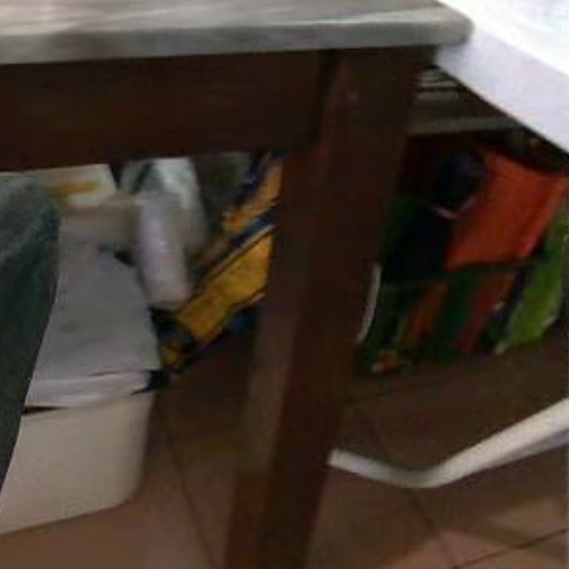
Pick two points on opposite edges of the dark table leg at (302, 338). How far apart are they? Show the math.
Physical span ~ 7.8 cm
Edge pixels: (260, 329), (352, 350)
Span in pixels = sqrt((352 - 260)**2 + (350 - 329)**2) = 94 px
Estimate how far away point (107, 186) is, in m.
1.06
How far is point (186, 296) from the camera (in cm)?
99.9
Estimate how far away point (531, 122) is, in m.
0.45
